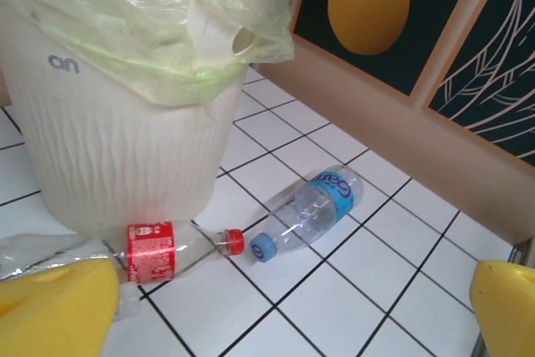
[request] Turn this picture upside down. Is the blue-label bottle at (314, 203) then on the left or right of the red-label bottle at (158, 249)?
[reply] Left
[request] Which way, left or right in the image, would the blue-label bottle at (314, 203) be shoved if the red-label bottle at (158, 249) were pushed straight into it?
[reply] Right
